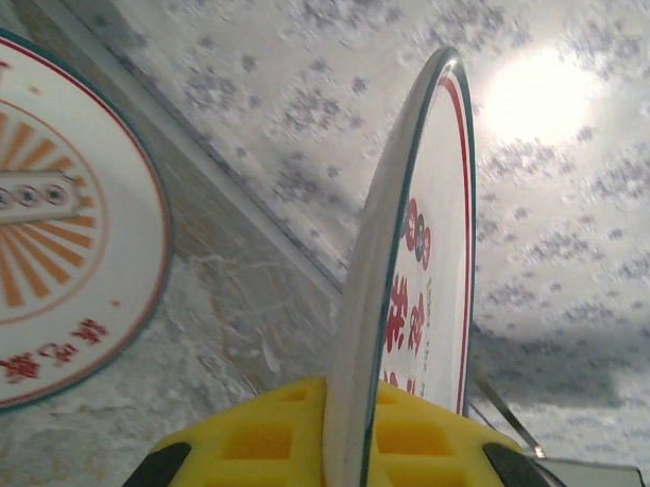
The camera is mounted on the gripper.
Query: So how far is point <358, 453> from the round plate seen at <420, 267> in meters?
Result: About 0.099 m.
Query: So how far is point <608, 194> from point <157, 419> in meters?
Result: About 0.385 m.
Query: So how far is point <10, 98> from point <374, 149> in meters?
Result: About 0.250 m.
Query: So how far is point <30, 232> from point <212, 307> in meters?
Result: About 0.137 m.
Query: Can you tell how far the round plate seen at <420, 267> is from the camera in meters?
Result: About 0.150 m.
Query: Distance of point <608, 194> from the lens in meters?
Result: About 0.342 m.
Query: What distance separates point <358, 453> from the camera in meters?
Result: About 0.058 m.
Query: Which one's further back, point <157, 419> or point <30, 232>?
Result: Point <157, 419>.
